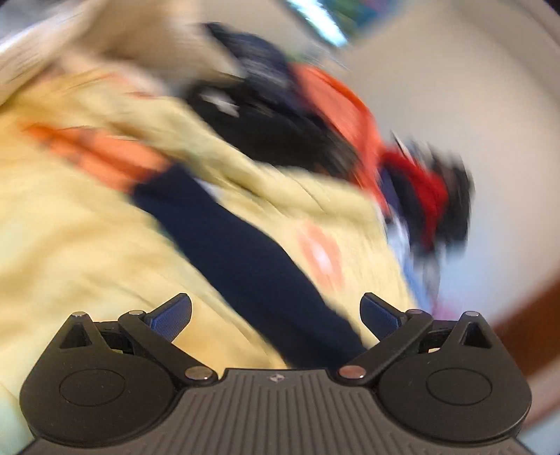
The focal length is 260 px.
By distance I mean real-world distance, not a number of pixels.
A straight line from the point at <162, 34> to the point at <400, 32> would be 2.661 m long.
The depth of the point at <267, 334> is 0.198 m.
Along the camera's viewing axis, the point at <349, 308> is 0.329 m out.
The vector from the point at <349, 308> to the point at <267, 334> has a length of 0.169 m.
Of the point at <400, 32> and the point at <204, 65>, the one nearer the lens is the point at <204, 65>.
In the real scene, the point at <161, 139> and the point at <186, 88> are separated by 0.128 m, point to point.
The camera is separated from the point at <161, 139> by 0.225 m.
